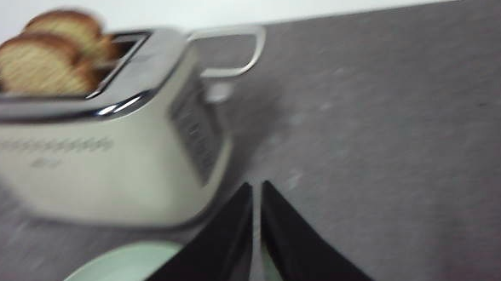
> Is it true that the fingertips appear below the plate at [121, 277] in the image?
No.
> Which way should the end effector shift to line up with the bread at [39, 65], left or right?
Left, judging by the image.
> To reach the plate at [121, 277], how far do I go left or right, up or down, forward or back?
Looks like 13.1 cm to the left, 22.6 cm down and 18.7 cm forward.
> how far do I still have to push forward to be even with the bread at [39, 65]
23.2 cm ahead.
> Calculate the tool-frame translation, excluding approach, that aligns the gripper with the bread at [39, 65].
In the end effector's frame, pointing the fingers straight at the bread at [39, 65] calls for a shift of 19.4 cm to the left and 2.4 cm down.
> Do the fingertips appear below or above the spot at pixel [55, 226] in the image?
The fingertips appear above the spot at pixel [55, 226] in the image.
